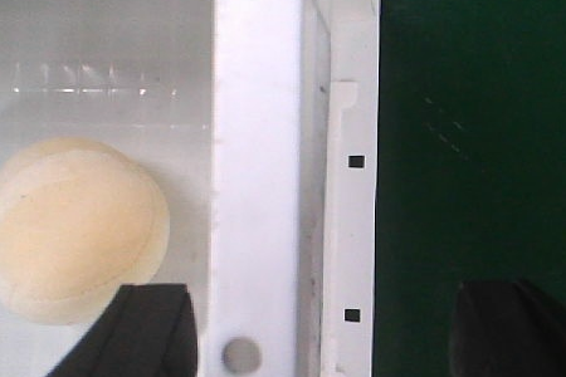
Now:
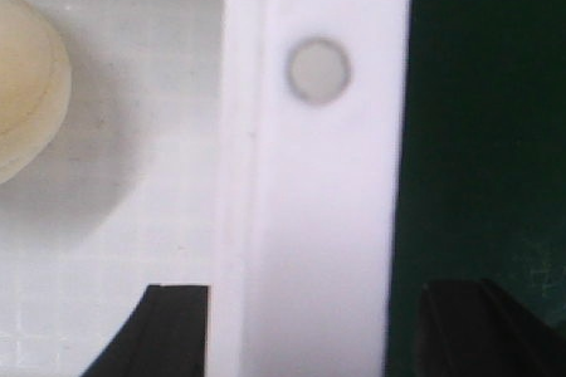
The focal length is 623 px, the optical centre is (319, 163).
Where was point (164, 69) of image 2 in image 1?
hidden
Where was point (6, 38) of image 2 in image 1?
[118, 201]
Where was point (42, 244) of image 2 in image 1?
hidden
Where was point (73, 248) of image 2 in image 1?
hidden
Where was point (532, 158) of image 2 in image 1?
out of view
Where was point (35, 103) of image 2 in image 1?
[139, 251]
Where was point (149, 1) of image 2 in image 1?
hidden
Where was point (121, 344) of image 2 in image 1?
on the gripper
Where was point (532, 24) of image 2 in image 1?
out of view
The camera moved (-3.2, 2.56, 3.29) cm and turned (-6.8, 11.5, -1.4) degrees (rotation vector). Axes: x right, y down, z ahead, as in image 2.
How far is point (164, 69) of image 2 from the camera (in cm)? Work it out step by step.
Same point in image 1: hidden, so can't triangulate
Depth by eye ≈ 27.2 cm
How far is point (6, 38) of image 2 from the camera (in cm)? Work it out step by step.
Same point in image 1: (118, 201)
Lens distortion: small
Corrected for the turn = (118, 201) rotated by (6.8, -11.5, 1.4) degrees = (-32, 120)
Disparity in y = 120 − 38 = 82 px
Pixels from centre = 120 − 163 = -43 px
Depth = (focal length × move down − pixels from centre × move ahead) ÷ disparity = (623 × 2.56 − (-43) × 3.29) ÷ 82 = (1594.88 − (-141.47)) ÷ 82 = 1736.35 ÷ 82 = 21.2 cm
